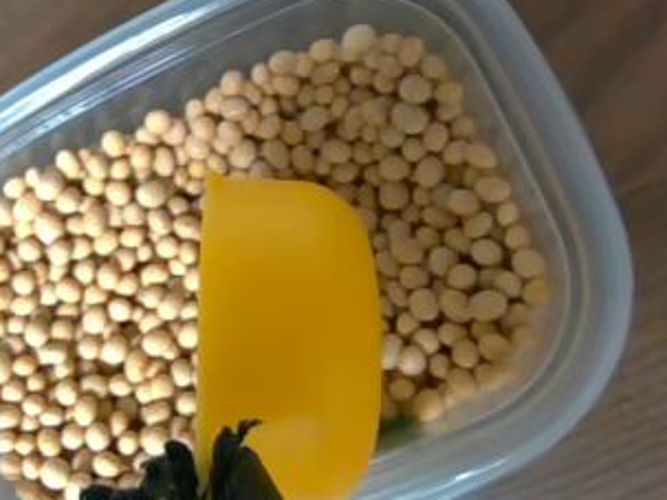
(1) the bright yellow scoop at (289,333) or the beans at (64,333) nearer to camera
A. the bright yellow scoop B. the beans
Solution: A. the bright yellow scoop
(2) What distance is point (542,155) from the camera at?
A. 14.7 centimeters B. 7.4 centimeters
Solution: A. 14.7 centimeters
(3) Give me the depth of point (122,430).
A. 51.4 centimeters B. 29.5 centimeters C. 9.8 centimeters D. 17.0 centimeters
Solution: D. 17.0 centimeters
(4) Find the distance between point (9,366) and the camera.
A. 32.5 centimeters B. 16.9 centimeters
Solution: B. 16.9 centimeters
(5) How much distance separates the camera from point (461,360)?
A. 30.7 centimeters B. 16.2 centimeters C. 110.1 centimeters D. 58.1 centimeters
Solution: B. 16.2 centimeters
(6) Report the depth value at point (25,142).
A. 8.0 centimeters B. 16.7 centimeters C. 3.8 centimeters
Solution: B. 16.7 centimeters
